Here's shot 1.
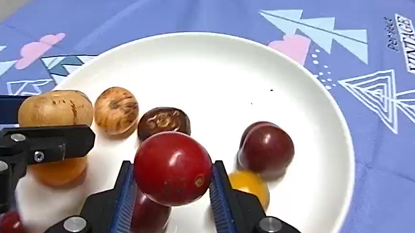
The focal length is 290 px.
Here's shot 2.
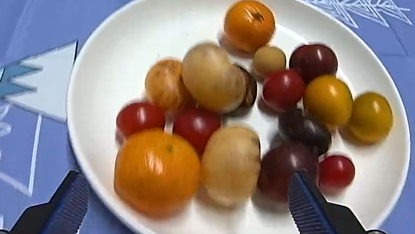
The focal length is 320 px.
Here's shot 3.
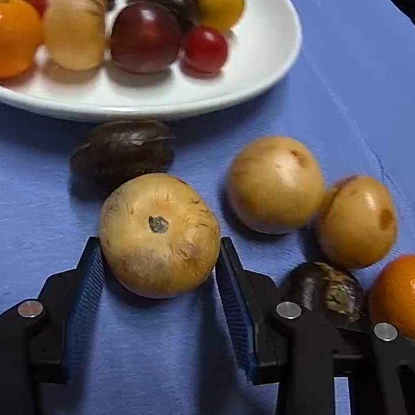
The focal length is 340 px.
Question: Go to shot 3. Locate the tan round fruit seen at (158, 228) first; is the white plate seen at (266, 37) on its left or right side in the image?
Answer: Right

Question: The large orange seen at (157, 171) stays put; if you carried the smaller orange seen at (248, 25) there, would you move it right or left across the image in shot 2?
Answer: Left

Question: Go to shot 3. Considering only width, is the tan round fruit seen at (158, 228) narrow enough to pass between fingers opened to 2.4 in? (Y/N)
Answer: Y

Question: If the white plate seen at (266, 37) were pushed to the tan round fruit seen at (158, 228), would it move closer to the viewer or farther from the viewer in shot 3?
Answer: Closer

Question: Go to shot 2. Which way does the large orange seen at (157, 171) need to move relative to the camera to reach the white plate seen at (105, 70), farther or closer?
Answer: Farther

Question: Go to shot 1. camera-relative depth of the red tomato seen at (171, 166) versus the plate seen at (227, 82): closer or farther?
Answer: Closer

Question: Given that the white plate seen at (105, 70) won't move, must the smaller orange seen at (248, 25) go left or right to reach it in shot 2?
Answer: Left

